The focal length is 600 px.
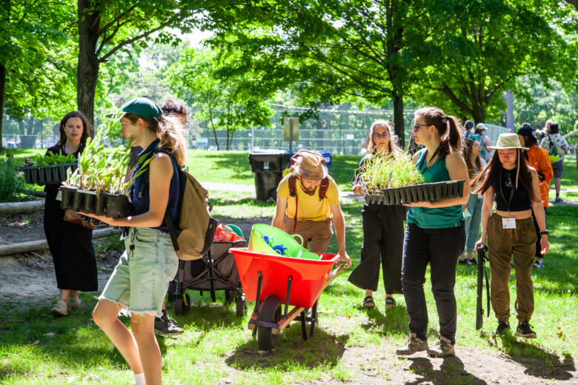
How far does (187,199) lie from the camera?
11.6 ft

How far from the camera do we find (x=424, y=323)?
5039 millimetres

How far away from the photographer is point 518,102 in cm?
6188

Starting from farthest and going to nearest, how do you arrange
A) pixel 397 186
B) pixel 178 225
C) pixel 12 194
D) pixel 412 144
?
1. pixel 12 194
2. pixel 412 144
3. pixel 397 186
4. pixel 178 225

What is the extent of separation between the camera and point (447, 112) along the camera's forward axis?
29375 millimetres

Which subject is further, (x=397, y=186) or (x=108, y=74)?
(x=108, y=74)

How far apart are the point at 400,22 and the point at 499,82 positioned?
8.19 metres

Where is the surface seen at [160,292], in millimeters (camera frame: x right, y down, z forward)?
(-741, 579, 3449)

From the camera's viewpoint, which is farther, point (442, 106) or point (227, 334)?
point (442, 106)

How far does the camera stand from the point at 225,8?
39.4ft

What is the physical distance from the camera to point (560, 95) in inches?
2373

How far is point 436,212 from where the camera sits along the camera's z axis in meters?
4.84

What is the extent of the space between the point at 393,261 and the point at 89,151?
12.3 ft

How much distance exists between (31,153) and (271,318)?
22681mm

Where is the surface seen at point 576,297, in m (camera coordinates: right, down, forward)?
(3.42, 1.25, 7.13)

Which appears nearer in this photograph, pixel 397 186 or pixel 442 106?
pixel 397 186

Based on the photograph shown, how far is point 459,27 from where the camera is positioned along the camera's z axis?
57.6 feet

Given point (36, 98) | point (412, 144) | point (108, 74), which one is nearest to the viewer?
point (412, 144)

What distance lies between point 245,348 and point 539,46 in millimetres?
17933

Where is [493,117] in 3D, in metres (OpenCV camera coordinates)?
(10.97, -4.04, 32.16)

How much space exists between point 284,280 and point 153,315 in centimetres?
173

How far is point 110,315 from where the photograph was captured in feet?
11.5

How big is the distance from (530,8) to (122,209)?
1942cm
